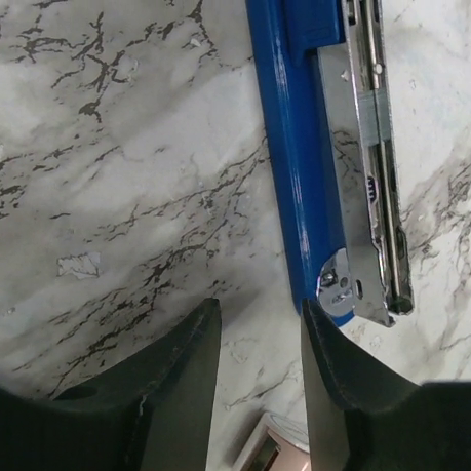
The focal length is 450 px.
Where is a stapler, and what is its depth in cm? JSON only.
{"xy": [317, 36], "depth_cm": 12.8}
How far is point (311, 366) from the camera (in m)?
0.10
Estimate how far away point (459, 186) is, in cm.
22.5
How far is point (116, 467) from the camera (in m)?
0.06
